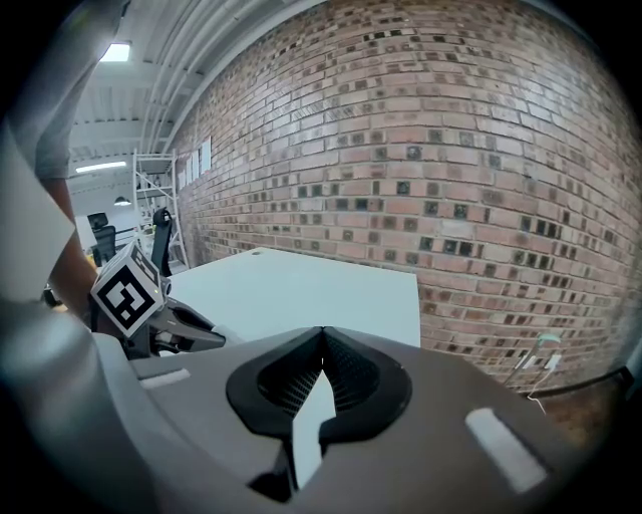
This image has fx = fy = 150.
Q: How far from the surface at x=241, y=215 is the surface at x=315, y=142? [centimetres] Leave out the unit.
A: 64.3
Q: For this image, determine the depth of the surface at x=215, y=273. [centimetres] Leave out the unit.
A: 50.1
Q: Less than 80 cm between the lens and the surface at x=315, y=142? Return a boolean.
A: true
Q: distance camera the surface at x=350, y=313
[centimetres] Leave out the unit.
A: 31.4
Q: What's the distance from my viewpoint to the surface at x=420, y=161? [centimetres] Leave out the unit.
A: 39.1
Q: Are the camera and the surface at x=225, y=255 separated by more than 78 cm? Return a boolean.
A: true
